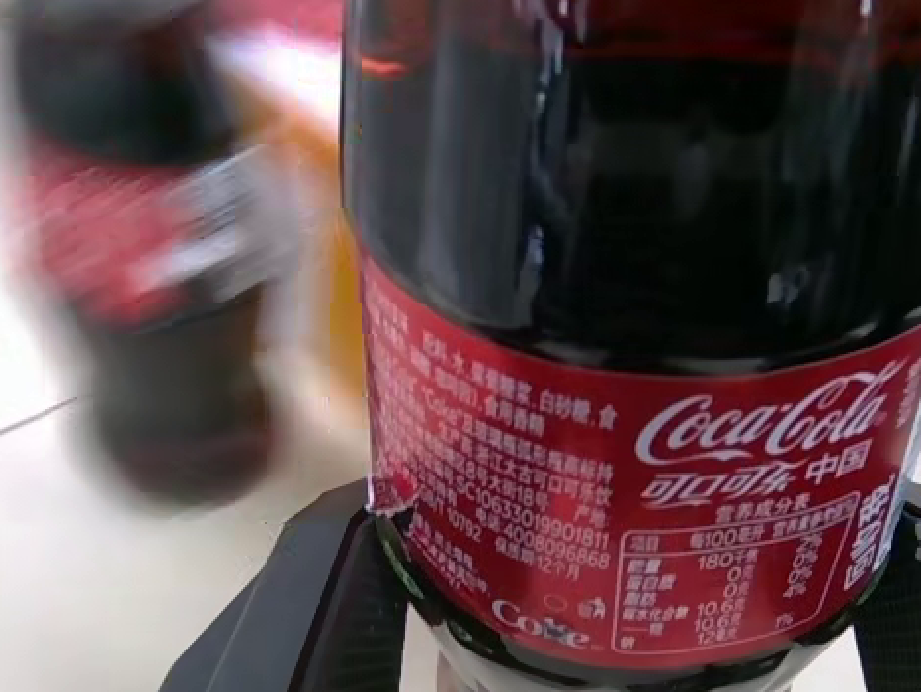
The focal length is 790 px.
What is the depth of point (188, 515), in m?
0.232
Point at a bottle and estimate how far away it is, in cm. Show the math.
Position in the image: (153, 252)
Edges: (34, 245), (264, 209)
Apparent span = √((264 - 34)² + (245 - 209)²) = 233 px
Real span ≈ 4.9 cm
Distance from the camera = focal length · real span / apparent span = 790 · 4.9 / 233 = 16.6 cm
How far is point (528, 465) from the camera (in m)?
0.058
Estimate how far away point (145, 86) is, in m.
0.148
